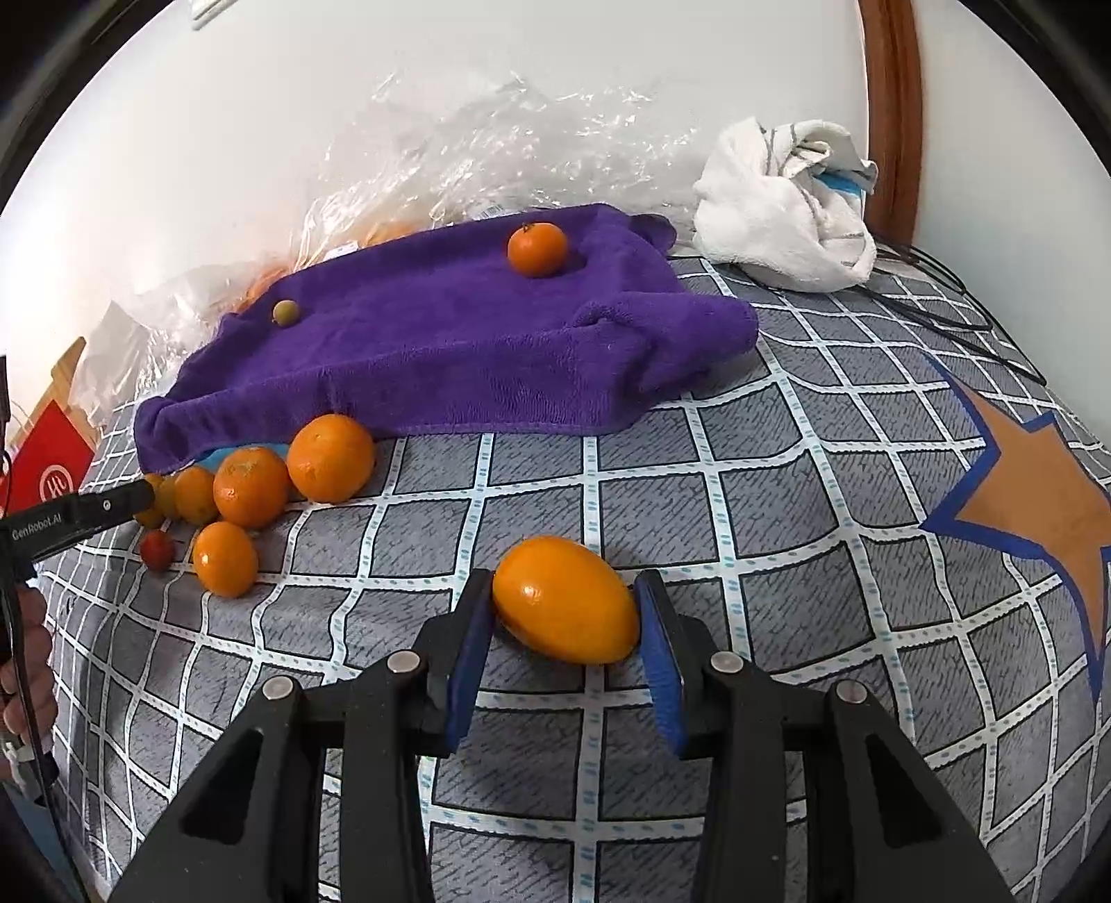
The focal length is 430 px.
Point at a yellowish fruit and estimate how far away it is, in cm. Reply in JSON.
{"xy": [561, 600], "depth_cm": 10.0}
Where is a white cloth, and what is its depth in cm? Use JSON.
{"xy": [765, 214], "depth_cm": 20.0}
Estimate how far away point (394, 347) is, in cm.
23.9
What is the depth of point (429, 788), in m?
0.087
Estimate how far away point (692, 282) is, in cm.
23.8
